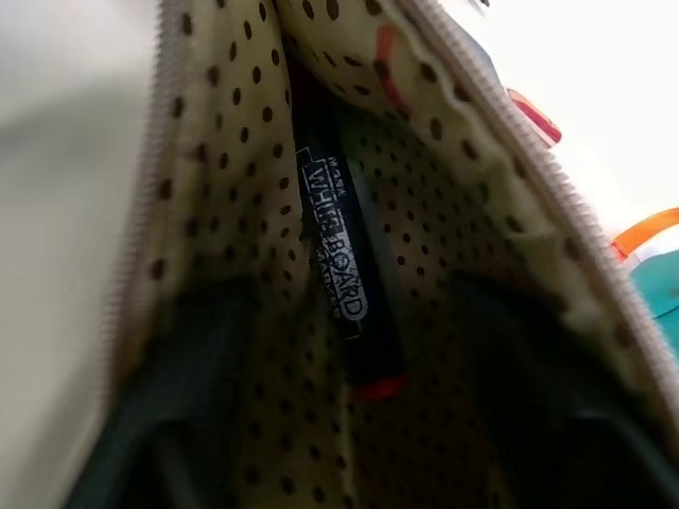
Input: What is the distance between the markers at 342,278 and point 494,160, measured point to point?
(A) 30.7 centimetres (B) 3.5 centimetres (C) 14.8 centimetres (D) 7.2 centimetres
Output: D
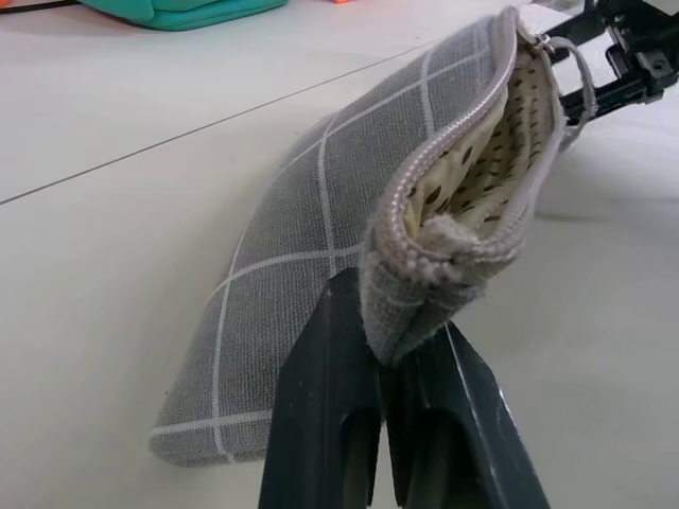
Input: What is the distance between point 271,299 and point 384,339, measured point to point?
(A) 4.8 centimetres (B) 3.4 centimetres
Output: A
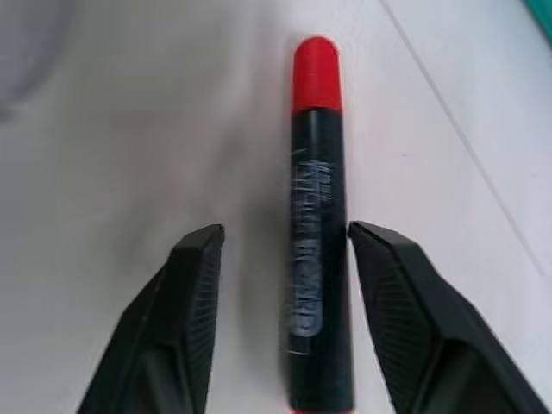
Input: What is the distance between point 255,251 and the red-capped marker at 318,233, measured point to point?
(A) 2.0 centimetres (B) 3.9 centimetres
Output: A
